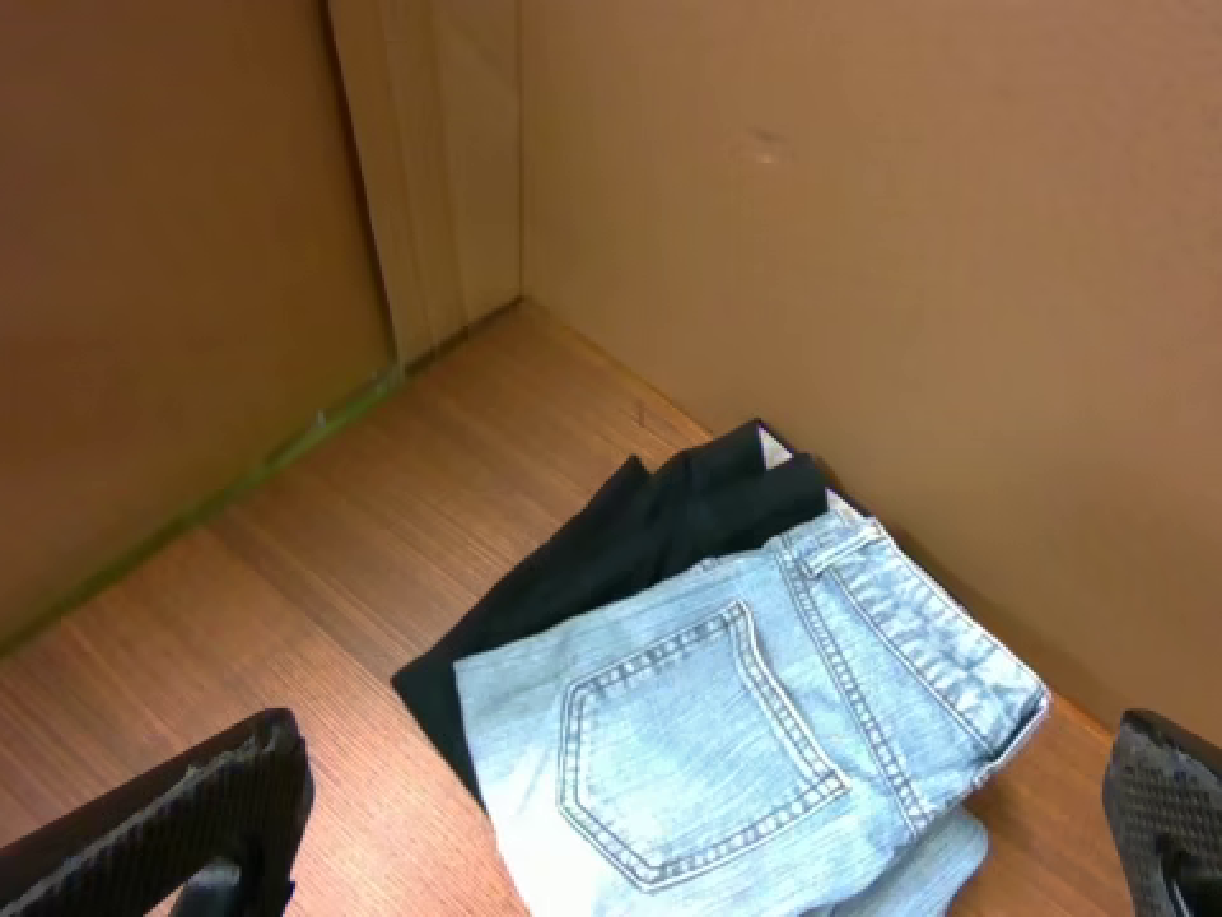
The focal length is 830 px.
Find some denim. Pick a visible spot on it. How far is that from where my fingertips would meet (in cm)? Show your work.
Where the fingertips would meet: at (705, 753), depth ~ 9.5 cm
Denim: at (739, 729), depth ~ 42.1 cm
Forward = object depth - fingertip depth = 42.1 - 9.5 = 32.6 cm
Right of the fingertips ~ 1.4 cm
Down from the fingertips ~ 10.3 cm
Total distance = sqrt(forward**2 + right**2 + down**2) = sqrt(32.6**2 + 1.4**2 + 10.3**2) = 34.2 cm
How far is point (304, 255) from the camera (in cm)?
49.2
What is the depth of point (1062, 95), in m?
0.307
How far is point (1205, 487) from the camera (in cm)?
36.8
